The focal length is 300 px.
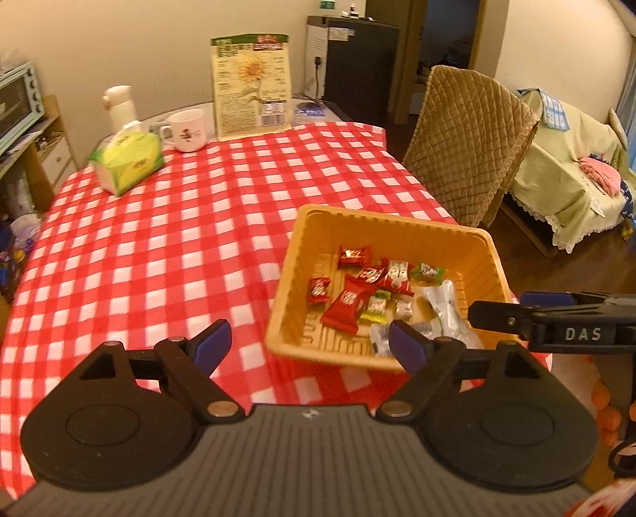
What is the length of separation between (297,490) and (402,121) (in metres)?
3.236

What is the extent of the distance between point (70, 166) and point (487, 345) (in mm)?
1681

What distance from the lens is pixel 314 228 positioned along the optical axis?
39.3 cm

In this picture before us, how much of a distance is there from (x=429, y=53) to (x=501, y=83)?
69.91 inches

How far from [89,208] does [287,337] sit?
1.633 ft

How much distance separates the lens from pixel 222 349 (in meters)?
0.123

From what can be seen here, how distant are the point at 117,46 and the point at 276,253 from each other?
125.2 centimetres

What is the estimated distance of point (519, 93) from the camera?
4.717ft

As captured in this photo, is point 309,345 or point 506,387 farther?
point 309,345

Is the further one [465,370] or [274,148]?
[274,148]

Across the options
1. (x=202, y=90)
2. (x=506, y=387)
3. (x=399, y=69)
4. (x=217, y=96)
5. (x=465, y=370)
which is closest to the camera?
(x=506, y=387)

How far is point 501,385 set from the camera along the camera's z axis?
0.197ft

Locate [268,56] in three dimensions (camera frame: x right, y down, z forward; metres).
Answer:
(-0.101, -0.477, 0.607)

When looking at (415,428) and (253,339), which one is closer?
(415,428)

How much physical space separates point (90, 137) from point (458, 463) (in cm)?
163.5

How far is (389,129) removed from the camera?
104.53 inches

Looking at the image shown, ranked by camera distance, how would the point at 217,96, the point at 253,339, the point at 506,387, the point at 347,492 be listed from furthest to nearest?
the point at 217,96 → the point at 253,339 → the point at 506,387 → the point at 347,492

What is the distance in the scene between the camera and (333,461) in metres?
0.045

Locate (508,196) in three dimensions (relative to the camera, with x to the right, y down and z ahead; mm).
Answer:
(1476, -411, 1828)

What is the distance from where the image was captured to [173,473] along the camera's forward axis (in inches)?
1.48

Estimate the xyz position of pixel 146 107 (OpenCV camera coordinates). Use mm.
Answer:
(-755, -666, 1102)

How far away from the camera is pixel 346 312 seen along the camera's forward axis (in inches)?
12.90

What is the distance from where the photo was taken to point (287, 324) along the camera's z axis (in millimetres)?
284
